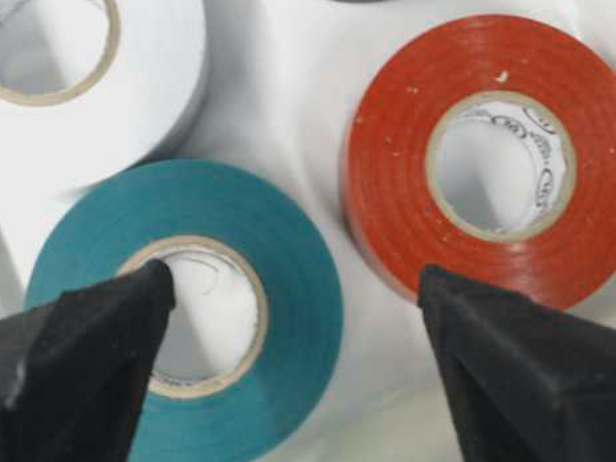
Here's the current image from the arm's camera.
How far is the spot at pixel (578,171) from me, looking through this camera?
208 mm.
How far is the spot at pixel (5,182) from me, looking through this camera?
201 mm.
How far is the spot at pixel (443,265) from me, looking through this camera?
202 mm.
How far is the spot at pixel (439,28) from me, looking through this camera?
208 mm.
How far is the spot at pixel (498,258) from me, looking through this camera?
203 mm.
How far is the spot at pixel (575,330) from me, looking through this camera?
110 mm.
